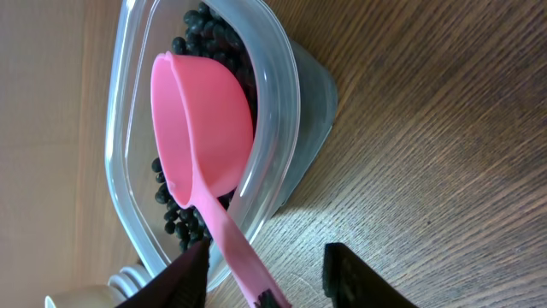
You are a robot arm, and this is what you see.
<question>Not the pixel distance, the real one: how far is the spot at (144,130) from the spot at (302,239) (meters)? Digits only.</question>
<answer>0.127</answer>
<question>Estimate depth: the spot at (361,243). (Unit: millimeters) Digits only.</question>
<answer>153</answer>
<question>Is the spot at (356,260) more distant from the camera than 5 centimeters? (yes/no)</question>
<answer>yes</answer>
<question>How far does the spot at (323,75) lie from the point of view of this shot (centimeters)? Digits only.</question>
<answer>14.7</answer>
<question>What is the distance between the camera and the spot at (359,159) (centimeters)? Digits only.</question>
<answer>14.7</answer>
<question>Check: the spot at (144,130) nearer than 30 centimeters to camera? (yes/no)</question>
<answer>yes</answer>
